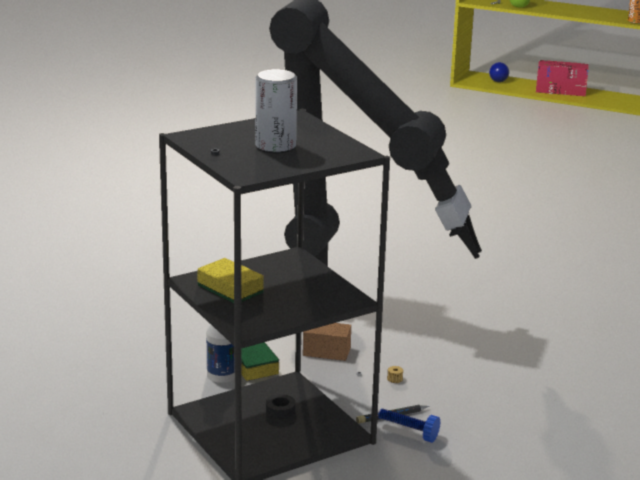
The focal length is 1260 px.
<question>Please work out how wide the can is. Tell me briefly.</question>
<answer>0.06 meters</answer>
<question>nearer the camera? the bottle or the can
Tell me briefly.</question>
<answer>Should be the can.</answer>
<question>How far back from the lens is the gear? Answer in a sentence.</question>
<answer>The camera is 2.44 meters from the gear.</answer>
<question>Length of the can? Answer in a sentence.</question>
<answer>I'd put the can at 0.13 meters.</answer>
